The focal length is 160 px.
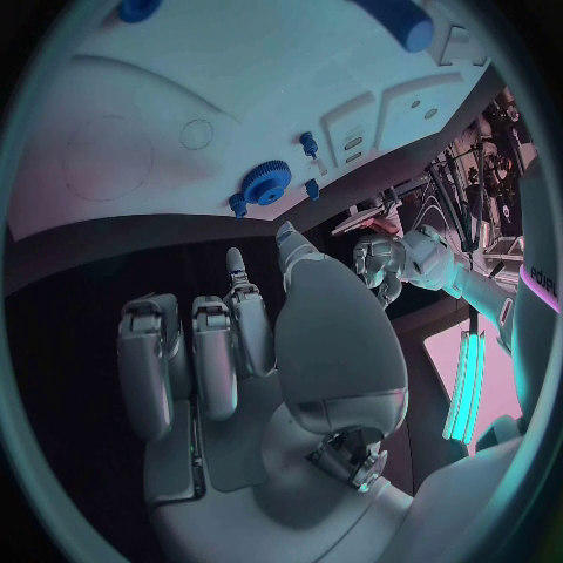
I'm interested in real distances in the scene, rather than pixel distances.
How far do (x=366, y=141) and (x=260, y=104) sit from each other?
146 mm

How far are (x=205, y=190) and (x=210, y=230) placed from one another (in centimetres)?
11.8

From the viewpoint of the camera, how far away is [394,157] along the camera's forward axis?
238 millimetres

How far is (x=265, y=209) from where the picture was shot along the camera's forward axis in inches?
10.69

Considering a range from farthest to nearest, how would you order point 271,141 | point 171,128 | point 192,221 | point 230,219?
point 230,219
point 192,221
point 271,141
point 171,128

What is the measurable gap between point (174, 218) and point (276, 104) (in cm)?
15.2

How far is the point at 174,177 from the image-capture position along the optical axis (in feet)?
0.333

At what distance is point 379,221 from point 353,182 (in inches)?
61.30

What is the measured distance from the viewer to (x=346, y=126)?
11.5 cm

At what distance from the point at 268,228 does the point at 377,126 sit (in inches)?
12.44

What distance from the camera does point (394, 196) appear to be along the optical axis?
3.374ft

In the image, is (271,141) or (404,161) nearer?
(271,141)

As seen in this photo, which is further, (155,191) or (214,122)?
(155,191)

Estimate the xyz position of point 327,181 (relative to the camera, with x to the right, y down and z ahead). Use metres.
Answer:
(0.092, -0.146, 0.258)

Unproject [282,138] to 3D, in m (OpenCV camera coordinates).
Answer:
(0.005, -0.103, 0.121)

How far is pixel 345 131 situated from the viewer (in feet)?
0.408

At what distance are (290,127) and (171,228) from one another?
170 mm

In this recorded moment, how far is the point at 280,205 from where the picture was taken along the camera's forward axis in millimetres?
288

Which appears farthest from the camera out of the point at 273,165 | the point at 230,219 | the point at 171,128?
the point at 230,219

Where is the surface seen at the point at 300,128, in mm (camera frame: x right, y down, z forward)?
(21, -109, 115)

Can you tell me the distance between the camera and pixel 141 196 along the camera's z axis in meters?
0.094

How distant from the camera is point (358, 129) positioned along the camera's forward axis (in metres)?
0.124

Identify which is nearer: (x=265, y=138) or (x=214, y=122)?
(x=214, y=122)
